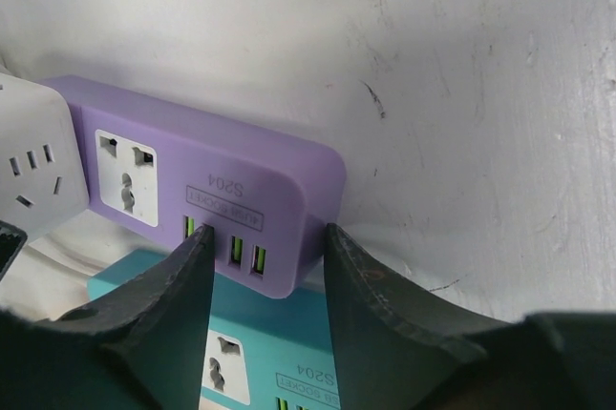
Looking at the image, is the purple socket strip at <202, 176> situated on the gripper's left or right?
left
